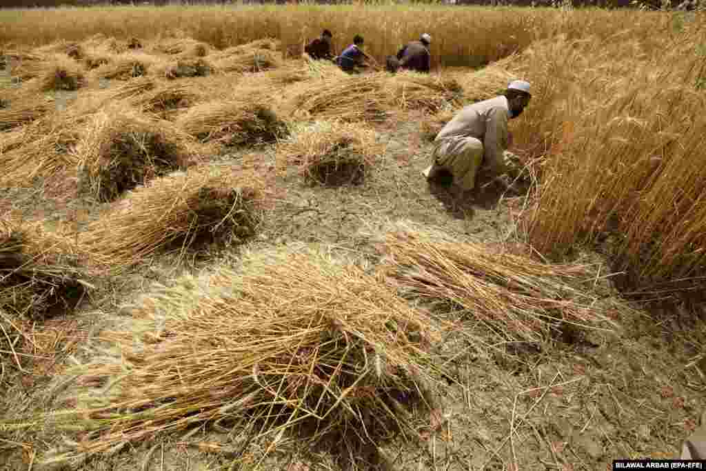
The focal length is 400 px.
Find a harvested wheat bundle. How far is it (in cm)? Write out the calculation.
Position in the image: (492, 286)
Edges: (384, 252), (609, 320)
Size in pixels = √((609 - 384)² + (320 - 252)²) = 235 px
Physical size ≈ 92.0 cm
Distance = focal length × physical size / size in pixels = 400 × 92.0 / 235 = 156.6 cm
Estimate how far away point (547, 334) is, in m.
1.477
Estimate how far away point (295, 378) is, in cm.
122.1
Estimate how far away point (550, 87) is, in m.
2.335
